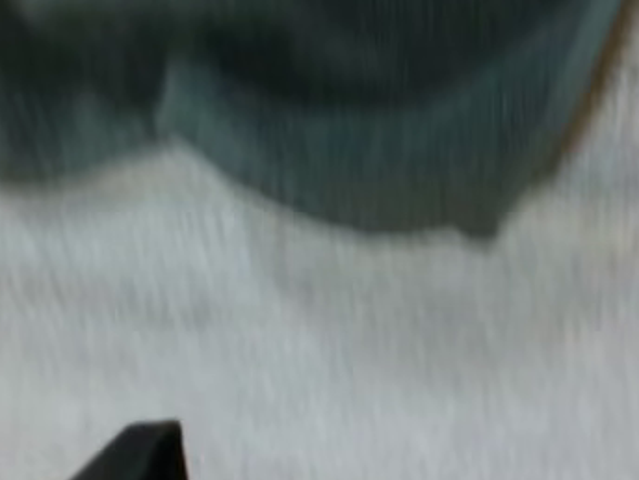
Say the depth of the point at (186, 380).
The point at (186, 380) appears at a camera distance of 40.8 cm.

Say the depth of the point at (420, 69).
The point at (420, 69) appears at a camera distance of 35.0 cm.

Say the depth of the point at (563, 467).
The point at (563, 467) appears at a camera distance of 33.5 cm.

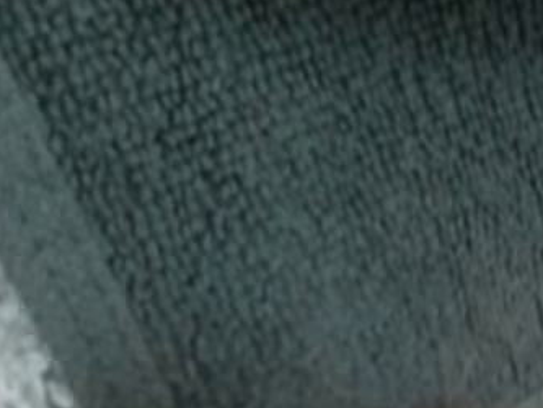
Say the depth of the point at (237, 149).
The point at (237, 149) appears at a camera distance of 9.0 cm.

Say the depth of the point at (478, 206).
The point at (478, 206) appears at a camera distance of 11.2 cm.

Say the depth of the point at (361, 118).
The point at (361, 118) appears at a camera distance of 9.9 cm.

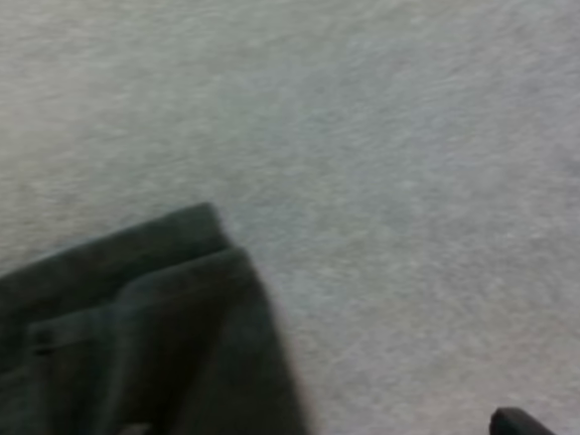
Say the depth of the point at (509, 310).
The point at (509, 310) appears at a camera distance of 29.1 cm.

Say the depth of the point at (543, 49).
The point at (543, 49) appears at a camera distance of 31.7 cm.

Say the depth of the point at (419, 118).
The point at (419, 118) appears at a camera distance of 31.0 cm.

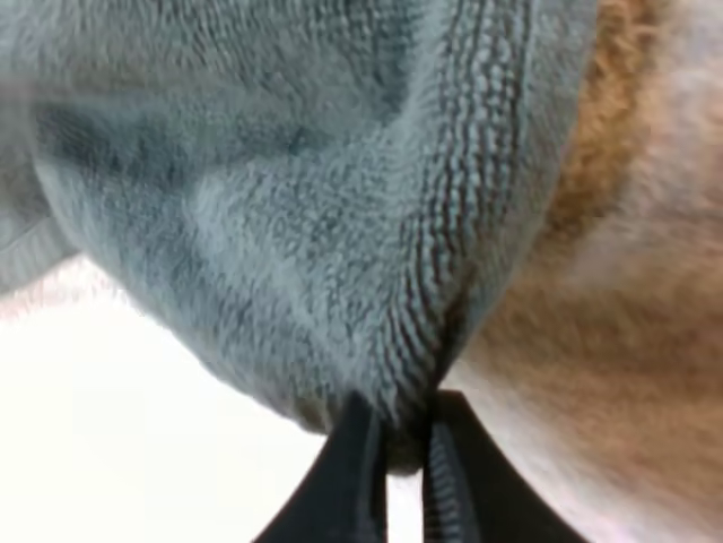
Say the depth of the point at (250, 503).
The point at (250, 503) appears at a camera distance of 20.8 cm.

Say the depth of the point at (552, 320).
The point at (552, 320) appears at a camera distance of 12.7 cm.

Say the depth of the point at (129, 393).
The point at (129, 393) appears at a camera distance of 22.7 cm.

